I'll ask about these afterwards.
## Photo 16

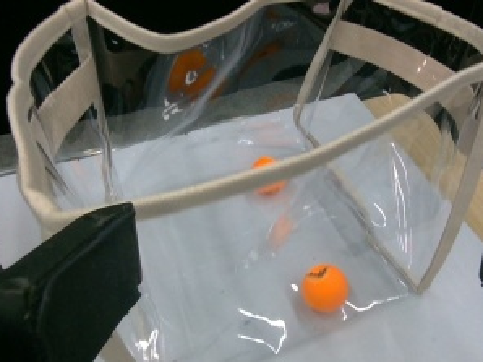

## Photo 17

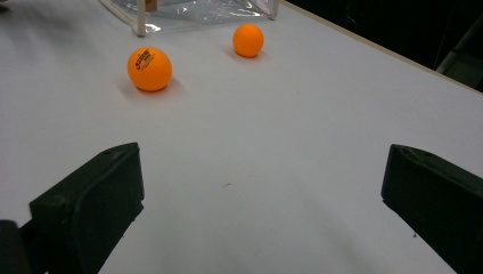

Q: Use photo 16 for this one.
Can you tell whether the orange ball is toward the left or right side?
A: Right.
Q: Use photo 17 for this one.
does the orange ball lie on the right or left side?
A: Left.
